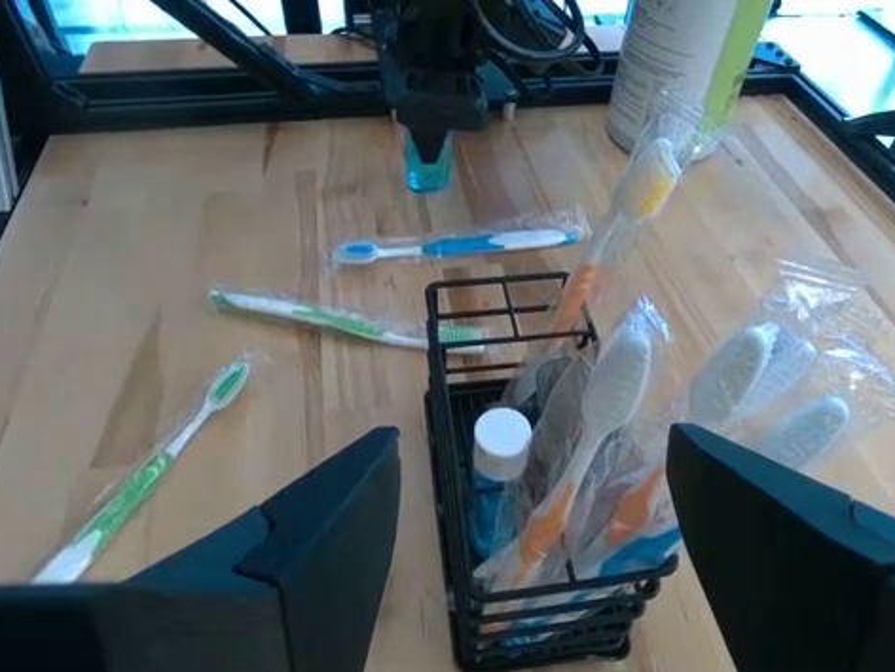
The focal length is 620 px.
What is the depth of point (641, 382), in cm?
14.9
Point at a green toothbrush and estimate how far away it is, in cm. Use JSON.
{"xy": [76, 557], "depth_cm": 29.3}
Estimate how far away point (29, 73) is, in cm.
49.5
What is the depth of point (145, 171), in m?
0.506
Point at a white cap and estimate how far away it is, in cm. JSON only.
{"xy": [501, 428], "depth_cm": 24.4}
